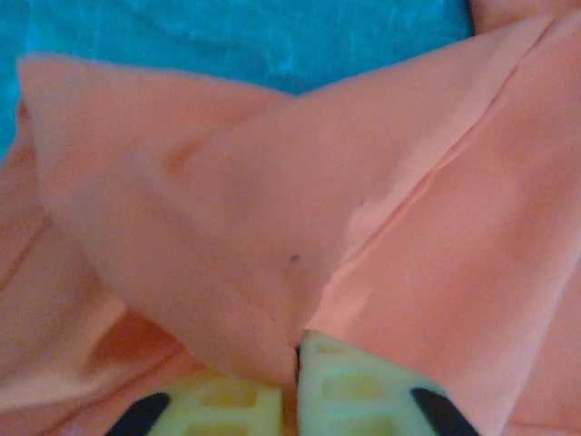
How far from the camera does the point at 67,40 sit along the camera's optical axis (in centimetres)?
11.9

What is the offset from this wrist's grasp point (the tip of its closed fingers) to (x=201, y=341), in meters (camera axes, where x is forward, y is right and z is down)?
(-0.006, -0.022, -0.004)

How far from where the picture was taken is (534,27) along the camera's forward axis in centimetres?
15.1

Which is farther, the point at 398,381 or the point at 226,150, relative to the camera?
the point at 226,150

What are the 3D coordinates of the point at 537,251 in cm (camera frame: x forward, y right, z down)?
(15.2, 10.8, 1.4)

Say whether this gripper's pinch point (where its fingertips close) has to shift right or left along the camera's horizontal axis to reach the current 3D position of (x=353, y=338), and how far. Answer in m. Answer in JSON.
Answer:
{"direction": "right", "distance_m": 0.024}

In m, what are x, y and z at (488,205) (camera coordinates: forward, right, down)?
(0.155, 0.089, -0.006)

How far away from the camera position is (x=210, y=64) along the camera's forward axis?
135mm

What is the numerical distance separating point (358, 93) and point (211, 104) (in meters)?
0.053

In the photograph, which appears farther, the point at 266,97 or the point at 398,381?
the point at 266,97

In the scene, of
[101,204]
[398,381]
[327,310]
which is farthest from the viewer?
[327,310]

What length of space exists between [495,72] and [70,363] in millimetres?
184

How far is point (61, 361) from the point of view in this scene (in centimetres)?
10.5

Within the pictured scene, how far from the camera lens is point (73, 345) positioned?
106 millimetres

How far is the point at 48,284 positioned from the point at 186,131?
0.213 feet

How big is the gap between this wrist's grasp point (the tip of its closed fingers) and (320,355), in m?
0.016

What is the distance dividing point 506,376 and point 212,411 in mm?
130

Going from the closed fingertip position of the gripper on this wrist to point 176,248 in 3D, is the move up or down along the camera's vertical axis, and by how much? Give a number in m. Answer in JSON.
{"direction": "up", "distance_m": 0.027}

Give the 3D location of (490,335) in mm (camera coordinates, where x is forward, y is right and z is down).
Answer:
(141, 81, 46)

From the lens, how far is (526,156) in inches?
6.33

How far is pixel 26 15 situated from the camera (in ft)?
0.376

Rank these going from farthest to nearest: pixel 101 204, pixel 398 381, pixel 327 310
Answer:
pixel 327 310
pixel 101 204
pixel 398 381

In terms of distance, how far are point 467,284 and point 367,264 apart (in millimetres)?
47

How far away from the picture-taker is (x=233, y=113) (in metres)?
0.129

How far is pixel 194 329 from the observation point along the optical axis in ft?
0.293

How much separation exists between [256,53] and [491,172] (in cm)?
11.3
